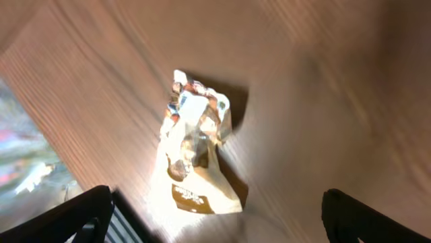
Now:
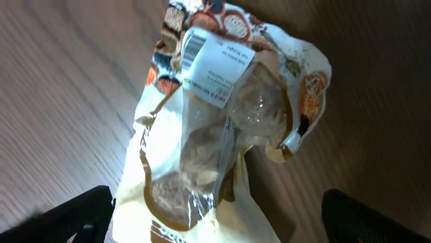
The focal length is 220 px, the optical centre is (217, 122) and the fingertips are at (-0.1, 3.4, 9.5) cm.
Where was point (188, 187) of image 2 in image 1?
[183, 161]
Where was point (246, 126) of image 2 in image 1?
[205, 131]
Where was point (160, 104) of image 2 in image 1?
[171, 125]
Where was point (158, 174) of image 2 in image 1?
[174, 161]
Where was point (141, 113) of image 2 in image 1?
[164, 130]
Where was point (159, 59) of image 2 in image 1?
[171, 107]
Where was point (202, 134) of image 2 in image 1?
[187, 136]
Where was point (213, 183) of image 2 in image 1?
[193, 157]
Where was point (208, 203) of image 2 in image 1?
[191, 166]
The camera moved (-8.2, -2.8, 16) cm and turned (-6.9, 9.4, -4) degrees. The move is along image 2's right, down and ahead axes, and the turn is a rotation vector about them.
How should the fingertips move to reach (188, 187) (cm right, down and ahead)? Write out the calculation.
In image 1: (183, 161)
Lens distortion: small
Without the rotation = (183, 161) rotated by (6.9, -9.4, 4) degrees = (144, 131)
Disparity in y = 131 - 187 = -56 px
Pixels from centre = 131 - 122 = 9 px
Depth = (focal length · move down - pixels from centre · move ahead) / disparity = (220 · (-2.8) - 9 · 16) / (-56) = (-616 - 144) / (-56) = -760 / (-56) = 13.6 cm
Right of the camera = (x - centre x) · depth / focal length = (188 - 217) · 13.6 / 220 = -1.8 cm
Down from the camera = (y - centre y) · depth / focal length = (187 - 122) · 13.6 / 220 = 4.0 cm
Offset = (right, down, depth) - fingertips = (-1.8, 4.0, 13.6) - (-0.1, 3.4, 9.5) = (-1.7, 0.6, 4.1) cm
If I closed now, would that point be between the fingertips? no
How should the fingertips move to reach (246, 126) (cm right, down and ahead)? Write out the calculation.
In image 1: (205, 131)
Lens distortion: small
Without the rotation = (205, 131) rotated by (6.9, -9.4, 4) degrees = (168, 102)
Disparity in x = 168 - 246 = -78 px
Pixels from centre = 168 - 217 = -49 px
Depth = (focal length · move right - pixels from centre · move ahead) / disparity = (220 · (-8.2) - (-49) · 16) / (-78) = (-1804 - (-784)) / (-78) = -1020 / (-78) = 13.1 cm
Right of the camera = (x - centre x) · depth / focal length = (246 - 217) · 13.1 / 220 = 1.7 cm
Down from the camera = (y - centre y) · depth / focal length = (126 - 122) · 13.1 / 220 = 0.2 cm
Offset = (right, down, depth) - fingertips = (1.7, 0.2, 13.1) - (-0.1, 3.4, 9.5) = (1.8, -3.2, 3.6) cm
If I closed now, would that point be between the fingertips? no
